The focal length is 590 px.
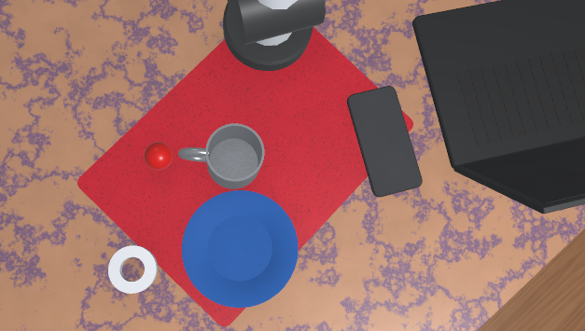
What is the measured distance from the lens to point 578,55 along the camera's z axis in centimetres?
90.7

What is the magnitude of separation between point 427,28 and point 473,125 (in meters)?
0.159

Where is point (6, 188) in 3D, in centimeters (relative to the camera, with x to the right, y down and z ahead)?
(-38.5, 3.2, 78.9)

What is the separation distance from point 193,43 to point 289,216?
0.285 meters

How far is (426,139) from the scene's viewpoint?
87.1 centimetres

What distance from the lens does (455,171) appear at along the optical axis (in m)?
0.855

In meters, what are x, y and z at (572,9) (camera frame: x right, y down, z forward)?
(0.428, -0.238, 0.918)

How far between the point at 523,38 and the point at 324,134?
340mm

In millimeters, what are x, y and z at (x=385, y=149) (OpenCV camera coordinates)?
(133, -23, 850)

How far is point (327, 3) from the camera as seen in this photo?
88.5 cm

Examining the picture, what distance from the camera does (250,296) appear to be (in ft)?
2.598

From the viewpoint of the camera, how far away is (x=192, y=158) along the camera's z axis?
795mm

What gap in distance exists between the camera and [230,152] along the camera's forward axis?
2.712ft

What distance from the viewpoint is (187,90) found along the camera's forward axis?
0.836m

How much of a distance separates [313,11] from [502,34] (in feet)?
1.095

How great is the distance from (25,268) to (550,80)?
2.598ft

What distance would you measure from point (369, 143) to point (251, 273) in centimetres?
24.8

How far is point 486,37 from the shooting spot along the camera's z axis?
2.934 feet
